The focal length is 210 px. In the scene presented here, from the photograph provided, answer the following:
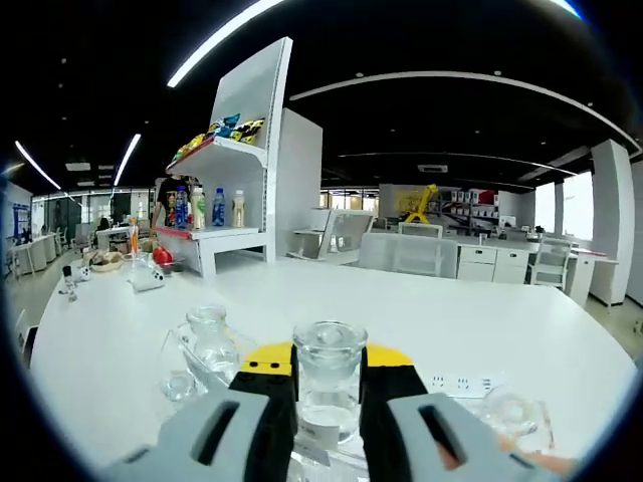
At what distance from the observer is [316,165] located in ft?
11.189

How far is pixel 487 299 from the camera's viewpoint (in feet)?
1.714

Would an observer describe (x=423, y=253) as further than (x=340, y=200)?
No

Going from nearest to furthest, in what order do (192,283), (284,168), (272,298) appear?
1. (272,298)
2. (192,283)
3. (284,168)

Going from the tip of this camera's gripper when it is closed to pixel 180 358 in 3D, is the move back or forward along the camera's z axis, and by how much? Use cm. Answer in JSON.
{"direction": "forward", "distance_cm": 2.9}

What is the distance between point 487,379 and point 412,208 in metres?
2.303

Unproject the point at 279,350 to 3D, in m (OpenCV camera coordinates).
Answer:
(-0.023, 0.050, 0.086)

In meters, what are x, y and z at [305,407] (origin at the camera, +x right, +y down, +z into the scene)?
(-0.013, 0.090, 0.089)

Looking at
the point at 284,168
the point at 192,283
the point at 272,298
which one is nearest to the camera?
the point at 272,298

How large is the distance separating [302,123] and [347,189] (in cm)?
289.8

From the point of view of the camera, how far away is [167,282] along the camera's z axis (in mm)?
594

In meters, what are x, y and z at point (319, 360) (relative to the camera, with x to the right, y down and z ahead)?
(-0.005, 0.055, 0.087)

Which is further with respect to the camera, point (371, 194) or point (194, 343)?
point (371, 194)

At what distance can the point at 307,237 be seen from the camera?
9.464ft

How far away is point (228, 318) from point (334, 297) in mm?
302

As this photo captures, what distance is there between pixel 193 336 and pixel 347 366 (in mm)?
185

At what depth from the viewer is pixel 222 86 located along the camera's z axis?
112.5 cm

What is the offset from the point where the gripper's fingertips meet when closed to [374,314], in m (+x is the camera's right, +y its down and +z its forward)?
(0.097, 0.125, 0.367)

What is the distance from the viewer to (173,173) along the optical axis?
102.3 cm

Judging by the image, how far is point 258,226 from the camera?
0.964 metres

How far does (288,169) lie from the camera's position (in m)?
2.831

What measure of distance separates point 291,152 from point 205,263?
2567 millimetres

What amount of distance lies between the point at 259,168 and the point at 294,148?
7.369 feet

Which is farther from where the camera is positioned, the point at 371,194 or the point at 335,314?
the point at 371,194

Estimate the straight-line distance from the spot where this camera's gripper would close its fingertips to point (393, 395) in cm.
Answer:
6.9

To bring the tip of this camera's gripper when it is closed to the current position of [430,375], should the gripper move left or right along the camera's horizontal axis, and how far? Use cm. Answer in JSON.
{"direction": "right", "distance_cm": 14.9}

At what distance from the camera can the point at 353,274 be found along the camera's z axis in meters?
0.842
